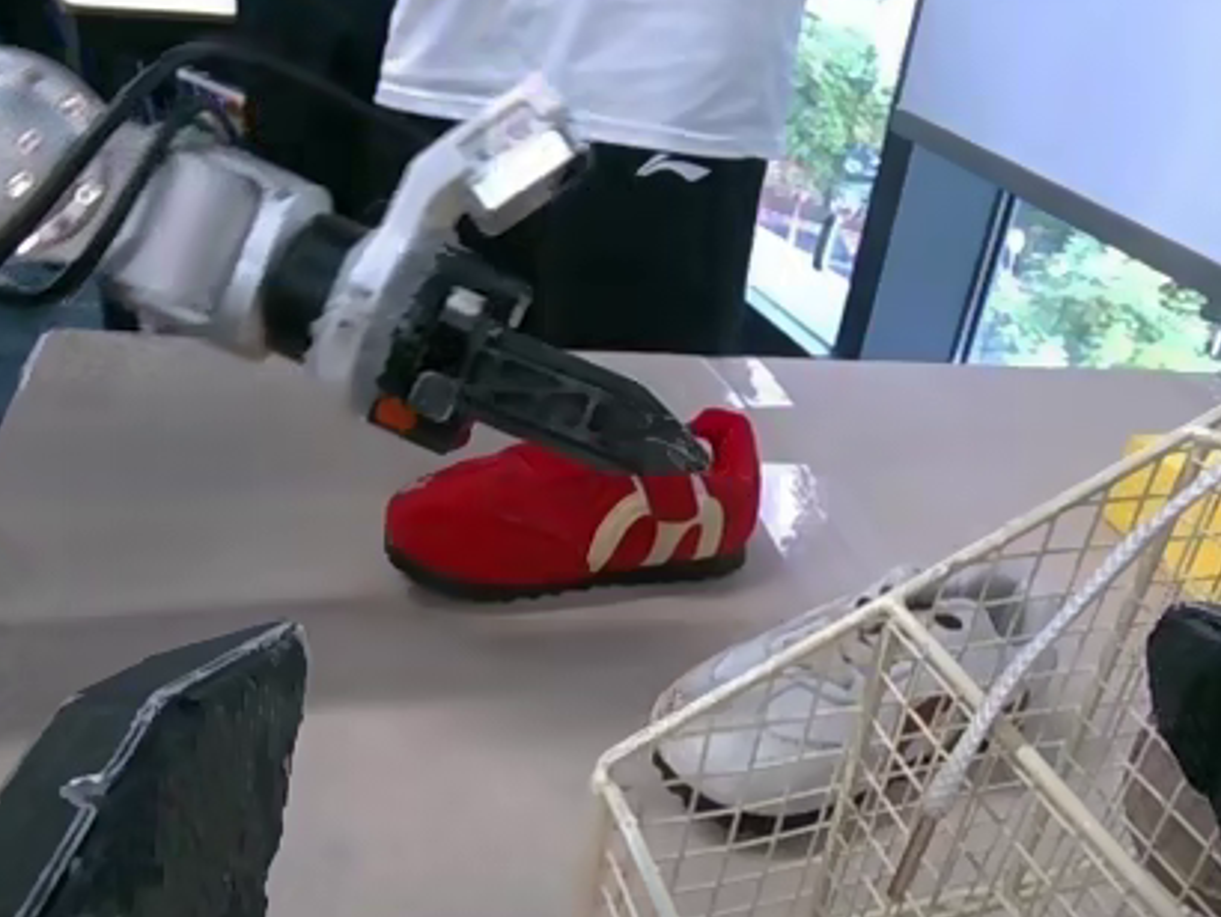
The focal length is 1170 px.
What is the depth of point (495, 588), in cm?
45.6
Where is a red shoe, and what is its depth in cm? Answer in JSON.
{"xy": [564, 498], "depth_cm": 43.9}
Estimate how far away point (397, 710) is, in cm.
40.1
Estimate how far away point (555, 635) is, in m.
0.449
